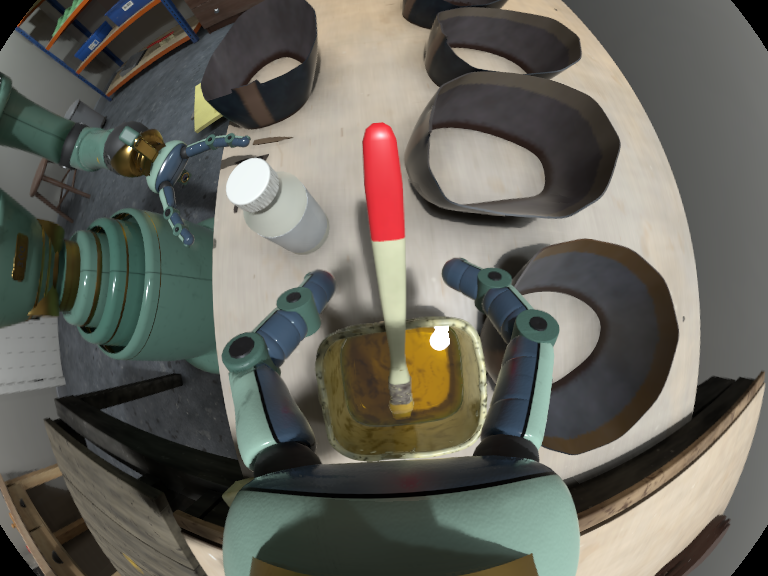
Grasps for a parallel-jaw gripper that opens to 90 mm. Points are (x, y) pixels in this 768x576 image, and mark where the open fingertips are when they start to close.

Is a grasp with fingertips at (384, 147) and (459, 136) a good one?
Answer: Yes

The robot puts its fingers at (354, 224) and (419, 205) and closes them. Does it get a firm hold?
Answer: No

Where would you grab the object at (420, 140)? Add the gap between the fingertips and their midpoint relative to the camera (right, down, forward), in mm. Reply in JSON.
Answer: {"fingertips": [[402, 175], [444, 164]], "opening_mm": 36, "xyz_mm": [32, -95, 204]}

